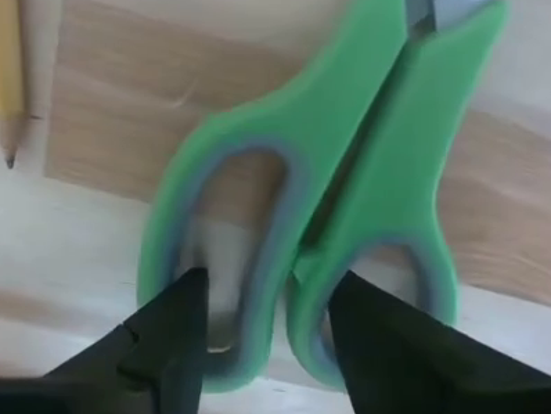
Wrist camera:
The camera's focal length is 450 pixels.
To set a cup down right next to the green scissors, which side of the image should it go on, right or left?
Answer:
right
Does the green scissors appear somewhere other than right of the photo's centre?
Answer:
no
